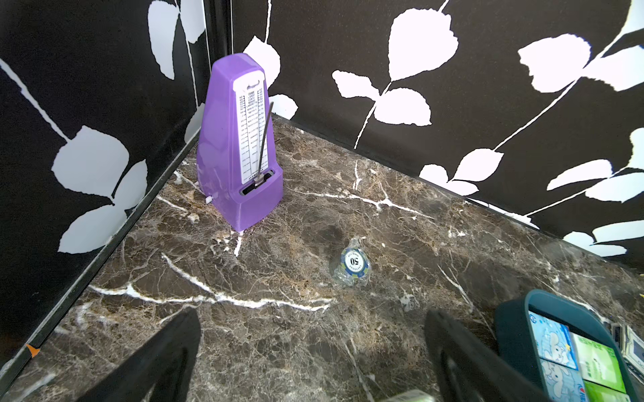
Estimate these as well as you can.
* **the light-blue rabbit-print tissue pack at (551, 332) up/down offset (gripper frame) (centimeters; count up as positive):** -22
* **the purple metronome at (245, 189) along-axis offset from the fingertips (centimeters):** 20
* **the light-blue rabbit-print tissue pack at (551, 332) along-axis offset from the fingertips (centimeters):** 14
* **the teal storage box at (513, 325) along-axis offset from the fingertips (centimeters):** 15
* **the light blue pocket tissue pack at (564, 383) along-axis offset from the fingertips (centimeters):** 9
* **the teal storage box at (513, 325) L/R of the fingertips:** right
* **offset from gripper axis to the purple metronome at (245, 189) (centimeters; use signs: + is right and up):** [-9, -4]
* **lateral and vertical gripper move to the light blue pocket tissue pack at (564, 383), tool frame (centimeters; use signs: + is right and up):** [32, -24]
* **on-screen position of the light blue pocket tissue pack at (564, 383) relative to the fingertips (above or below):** below
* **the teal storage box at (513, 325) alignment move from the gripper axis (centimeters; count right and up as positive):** [29, -22]
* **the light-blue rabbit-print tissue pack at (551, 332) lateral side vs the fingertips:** right
